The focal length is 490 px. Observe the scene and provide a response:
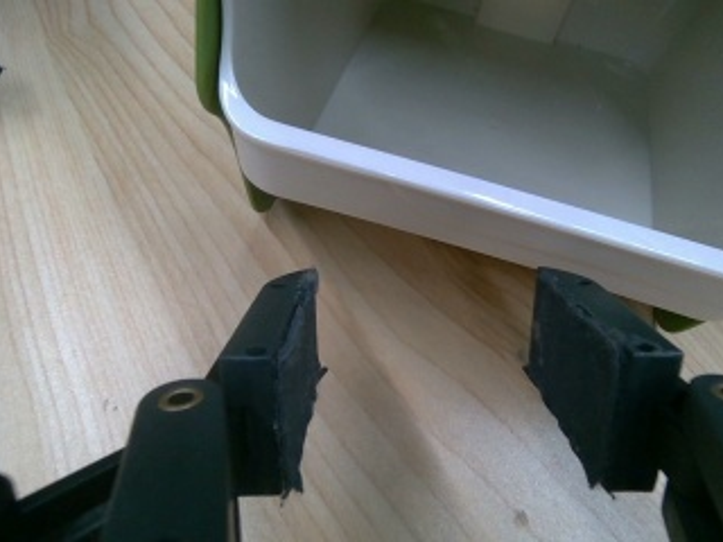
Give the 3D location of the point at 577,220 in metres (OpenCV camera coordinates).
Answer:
(0.039, -0.009, 0.086)

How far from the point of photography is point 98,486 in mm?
63

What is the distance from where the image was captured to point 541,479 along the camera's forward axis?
0.14 meters

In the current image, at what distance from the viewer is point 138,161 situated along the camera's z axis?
0.586 feet

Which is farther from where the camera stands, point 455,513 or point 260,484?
point 455,513

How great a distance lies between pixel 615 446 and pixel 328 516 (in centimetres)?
8.2

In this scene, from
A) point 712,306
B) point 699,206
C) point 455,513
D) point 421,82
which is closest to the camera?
point 712,306

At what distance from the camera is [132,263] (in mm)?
159

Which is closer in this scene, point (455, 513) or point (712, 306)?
point (712, 306)

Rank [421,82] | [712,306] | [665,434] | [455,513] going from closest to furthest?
[665,434] → [712,306] → [455,513] → [421,82]

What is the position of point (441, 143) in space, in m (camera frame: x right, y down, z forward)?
(0.031, -0.049, 0.189)

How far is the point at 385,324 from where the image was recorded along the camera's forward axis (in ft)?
0.51

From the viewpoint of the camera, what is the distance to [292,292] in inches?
3.51

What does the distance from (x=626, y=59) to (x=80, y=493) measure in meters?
0.26

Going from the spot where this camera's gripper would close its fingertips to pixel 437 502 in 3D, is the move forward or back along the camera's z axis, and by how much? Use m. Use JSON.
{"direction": "forward", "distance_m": 0.018}

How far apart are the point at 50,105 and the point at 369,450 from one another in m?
0.17

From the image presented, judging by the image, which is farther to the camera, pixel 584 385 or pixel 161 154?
pixel 161 154

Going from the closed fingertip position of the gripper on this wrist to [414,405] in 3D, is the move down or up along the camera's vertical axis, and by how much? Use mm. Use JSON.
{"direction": "down", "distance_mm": 33}

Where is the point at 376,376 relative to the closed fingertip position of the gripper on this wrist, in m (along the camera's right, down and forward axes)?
(-0.009, 0.025, 0.034)

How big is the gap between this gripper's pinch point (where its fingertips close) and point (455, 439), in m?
0.05

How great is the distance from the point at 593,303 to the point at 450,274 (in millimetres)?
84

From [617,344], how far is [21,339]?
0.506 ft

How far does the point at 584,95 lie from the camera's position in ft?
0.68

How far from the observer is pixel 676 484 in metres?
0.07

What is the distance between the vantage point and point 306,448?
0.443ft

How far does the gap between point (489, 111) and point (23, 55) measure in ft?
0.62

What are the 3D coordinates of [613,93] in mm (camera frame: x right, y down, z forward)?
(111, -78, 210)
